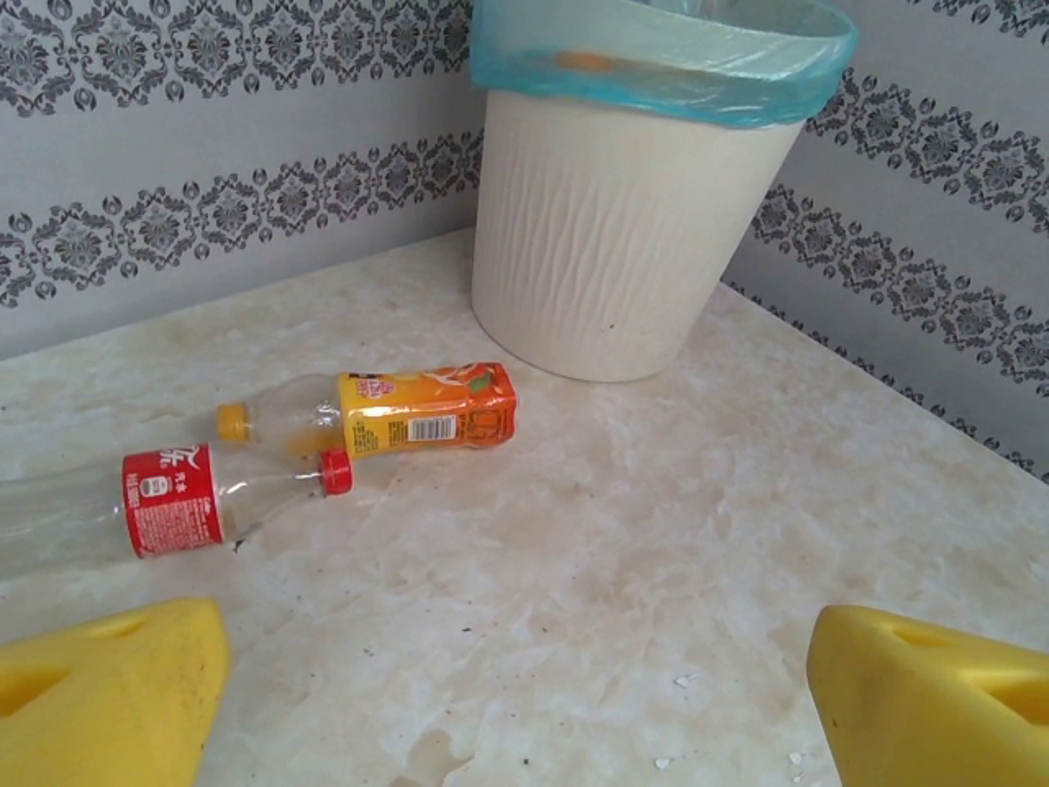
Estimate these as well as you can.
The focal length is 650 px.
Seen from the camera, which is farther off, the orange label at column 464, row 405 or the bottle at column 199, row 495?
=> The orange label, by depth.
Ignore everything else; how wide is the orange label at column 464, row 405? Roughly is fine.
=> That'd be about 2 inches.
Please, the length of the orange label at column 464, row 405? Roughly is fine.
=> Approximately 5 inches.
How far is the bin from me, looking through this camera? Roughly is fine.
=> That's 16 inches.
